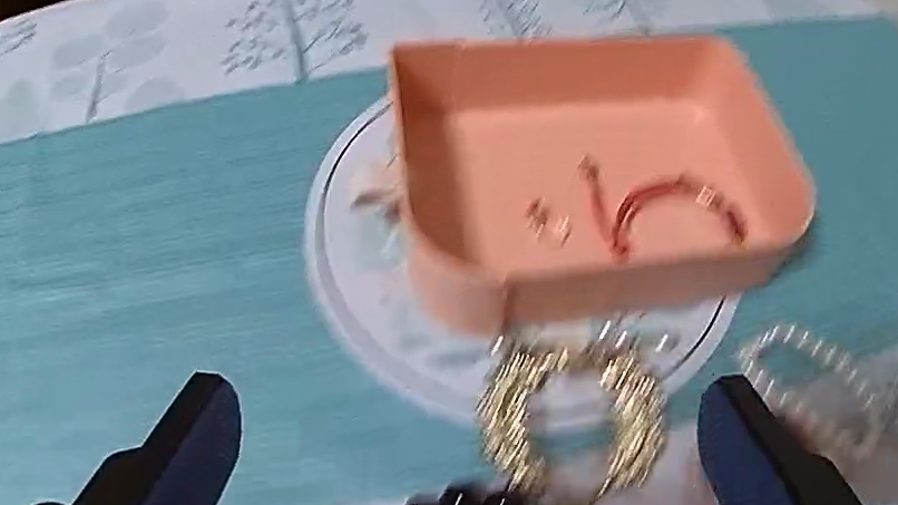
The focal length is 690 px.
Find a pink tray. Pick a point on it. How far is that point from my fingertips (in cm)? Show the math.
Where the fingertips would meet: pixel (459, 382), depth ~ 13.1 cm
Pink tray: pixel (498, 125), depth ~ 34.8 cm
Forward = object depth - fingertip depth = 34.8 - 13.1 = 21.7 cm
Right of the fingertips ~ 2.0 cm
Down from the fingertips ~ -7.5 cm
Straight-line distance = sqrt(forward**2 + right**2 + down**2) = sqrt(21.7**2 + 2.0**2 + (-7.5)**2) = 23.0 cm
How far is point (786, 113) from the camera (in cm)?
36.4
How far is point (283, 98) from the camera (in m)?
0.360
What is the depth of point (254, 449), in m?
0.245
